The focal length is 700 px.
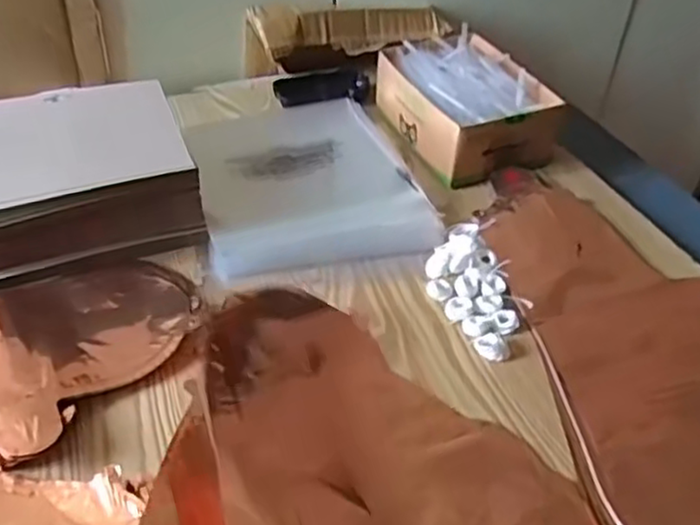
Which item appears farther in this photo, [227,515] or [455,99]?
[455,99]

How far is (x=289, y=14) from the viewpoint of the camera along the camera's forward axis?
838mm

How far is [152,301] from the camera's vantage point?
22.17 inches

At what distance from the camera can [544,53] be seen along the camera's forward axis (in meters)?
1.166

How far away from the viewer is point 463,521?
0.432 meters

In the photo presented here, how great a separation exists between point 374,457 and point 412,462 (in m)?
0.025

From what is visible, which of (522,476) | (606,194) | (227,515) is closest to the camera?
(227,515)

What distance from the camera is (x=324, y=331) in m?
0.521

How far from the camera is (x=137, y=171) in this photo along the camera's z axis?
60.3 cm

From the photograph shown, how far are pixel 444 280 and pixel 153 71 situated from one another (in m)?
0.792

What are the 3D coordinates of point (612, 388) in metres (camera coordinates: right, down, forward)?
(0.187, 0.090, 0.511)

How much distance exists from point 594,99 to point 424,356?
0.796 metres

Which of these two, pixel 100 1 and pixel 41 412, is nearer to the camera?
pixel 41 412

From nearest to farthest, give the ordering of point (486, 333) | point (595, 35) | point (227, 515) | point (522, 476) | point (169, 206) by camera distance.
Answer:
1. point (227, 515)
2. point (522, 476)
3. point (486, 333)
4. point (169, 206)
5. point (595, 35)

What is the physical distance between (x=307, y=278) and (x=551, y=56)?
29.91 inches

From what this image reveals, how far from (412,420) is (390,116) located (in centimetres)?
41.7

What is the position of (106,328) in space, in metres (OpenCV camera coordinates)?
(-0.191, 0.052, 0.538)

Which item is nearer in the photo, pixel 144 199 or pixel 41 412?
pixel 41 412

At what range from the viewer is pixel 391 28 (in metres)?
0.894

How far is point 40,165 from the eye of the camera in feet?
2.010

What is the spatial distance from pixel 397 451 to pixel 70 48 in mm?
623

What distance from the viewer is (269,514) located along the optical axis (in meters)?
0.404

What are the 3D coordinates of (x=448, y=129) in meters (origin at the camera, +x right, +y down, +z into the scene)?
(0.095, -0.129, 0.681)
